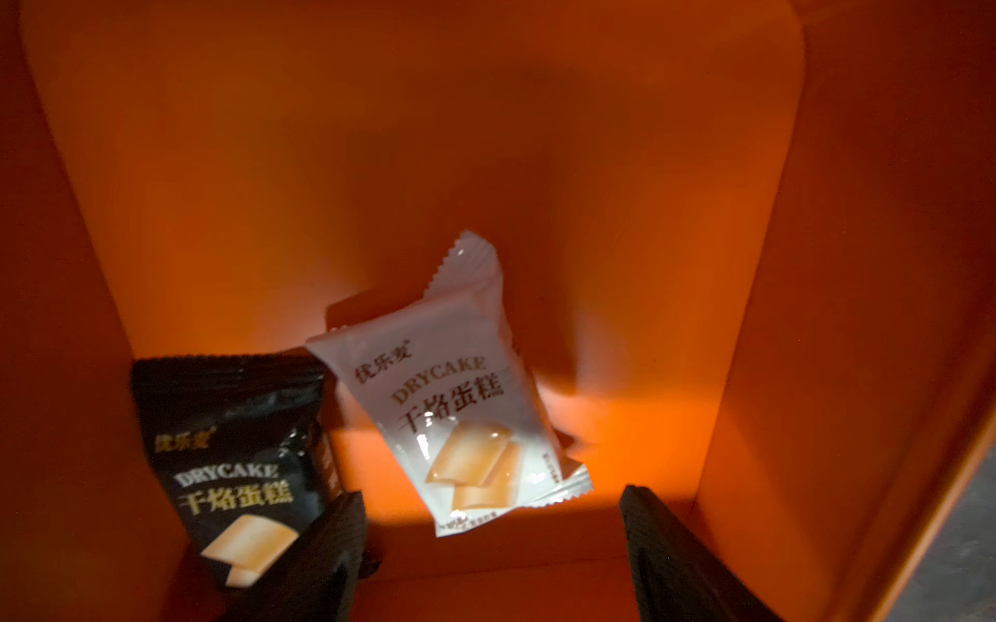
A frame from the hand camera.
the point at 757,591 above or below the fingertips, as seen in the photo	Below
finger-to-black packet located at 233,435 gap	7.4 centimeters
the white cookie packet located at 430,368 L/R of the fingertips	Left
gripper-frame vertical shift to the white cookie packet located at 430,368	3.2 centimeters up
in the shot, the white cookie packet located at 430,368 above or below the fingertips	Above
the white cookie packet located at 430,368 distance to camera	9.5 centimeters
